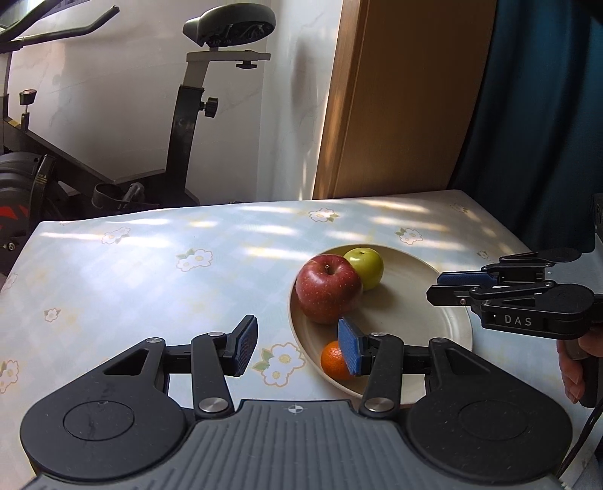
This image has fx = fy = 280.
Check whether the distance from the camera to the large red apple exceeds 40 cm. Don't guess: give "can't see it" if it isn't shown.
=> no
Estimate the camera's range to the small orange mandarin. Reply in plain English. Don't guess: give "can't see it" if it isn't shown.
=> Estimated at 21.6 cm.
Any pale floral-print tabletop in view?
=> yes
